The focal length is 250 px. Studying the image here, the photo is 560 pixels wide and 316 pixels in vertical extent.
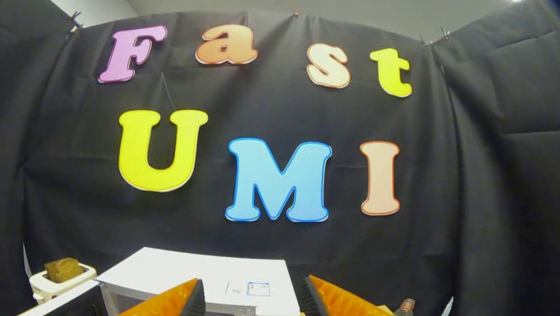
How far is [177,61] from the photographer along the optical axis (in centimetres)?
78.9

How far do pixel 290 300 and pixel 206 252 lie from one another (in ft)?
1.353

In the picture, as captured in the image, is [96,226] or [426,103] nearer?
[96,226]

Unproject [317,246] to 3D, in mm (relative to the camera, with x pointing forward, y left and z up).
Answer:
(762, -132, -333)

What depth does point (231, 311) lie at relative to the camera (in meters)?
0.345

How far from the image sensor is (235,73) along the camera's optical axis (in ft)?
2.684

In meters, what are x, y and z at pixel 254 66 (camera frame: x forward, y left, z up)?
(0.843, 0.087, 0.384)

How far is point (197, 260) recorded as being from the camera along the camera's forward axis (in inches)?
20.87

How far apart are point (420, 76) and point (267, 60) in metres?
0.708

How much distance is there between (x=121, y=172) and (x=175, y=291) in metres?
0.734

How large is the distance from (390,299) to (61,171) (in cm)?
138.4

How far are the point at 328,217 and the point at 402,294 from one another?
20.28 inches

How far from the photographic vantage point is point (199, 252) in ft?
2.296

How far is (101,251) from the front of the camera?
61.2 centimetres

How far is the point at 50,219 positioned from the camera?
0.555 metres

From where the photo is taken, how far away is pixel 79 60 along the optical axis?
69.3cm

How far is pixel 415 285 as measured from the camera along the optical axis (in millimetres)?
740

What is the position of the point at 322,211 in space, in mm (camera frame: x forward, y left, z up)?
(785, -145, -199)

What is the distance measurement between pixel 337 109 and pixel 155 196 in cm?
71.6

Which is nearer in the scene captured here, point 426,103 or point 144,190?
point 144,190

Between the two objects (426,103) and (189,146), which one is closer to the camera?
(189,146)
